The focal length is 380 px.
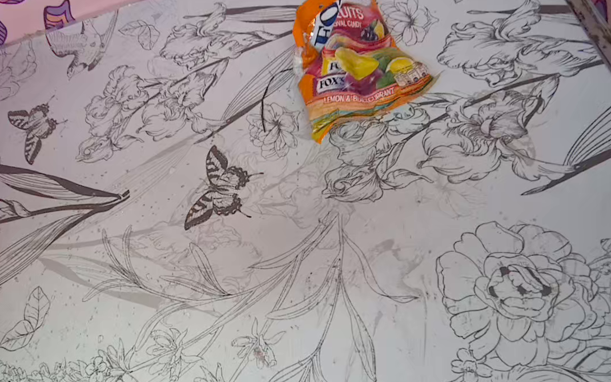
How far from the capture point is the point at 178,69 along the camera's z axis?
1.498 feet

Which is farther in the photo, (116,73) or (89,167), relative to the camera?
(116,73)

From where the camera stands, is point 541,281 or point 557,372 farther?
point 541,281

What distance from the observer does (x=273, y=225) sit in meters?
0.363

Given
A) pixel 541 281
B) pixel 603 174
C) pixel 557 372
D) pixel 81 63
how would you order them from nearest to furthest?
pixel 557 372, pixel 541 281, pixel 603 174, pixel 81 63

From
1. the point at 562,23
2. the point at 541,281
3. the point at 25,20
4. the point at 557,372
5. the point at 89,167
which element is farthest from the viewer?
the point at 25,20

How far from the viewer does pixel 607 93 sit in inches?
15.94

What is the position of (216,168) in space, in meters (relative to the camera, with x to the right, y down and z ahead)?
(-0.094, -0.021, 0.393)

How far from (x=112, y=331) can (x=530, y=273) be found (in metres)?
0.351

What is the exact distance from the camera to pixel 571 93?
1.334 ft

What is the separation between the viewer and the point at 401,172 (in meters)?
0.382

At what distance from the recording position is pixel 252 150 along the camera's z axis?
1.313ft

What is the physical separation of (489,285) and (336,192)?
0.456ft

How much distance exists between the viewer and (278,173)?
387mm

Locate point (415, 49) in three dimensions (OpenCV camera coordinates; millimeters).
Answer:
(105, -131, 444)

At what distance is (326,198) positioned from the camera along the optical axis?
0.374 m

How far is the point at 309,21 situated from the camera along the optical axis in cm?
40.5

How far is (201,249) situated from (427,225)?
0.658 feet

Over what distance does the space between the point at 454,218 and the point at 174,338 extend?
0.851 ft

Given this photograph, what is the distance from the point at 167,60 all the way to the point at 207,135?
0.124 m

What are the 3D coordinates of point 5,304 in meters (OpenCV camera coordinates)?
(-0.308, 0.107, 0.334)

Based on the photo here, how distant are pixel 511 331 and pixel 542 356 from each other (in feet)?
0.074

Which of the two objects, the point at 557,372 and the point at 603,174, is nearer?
the point at 557,372
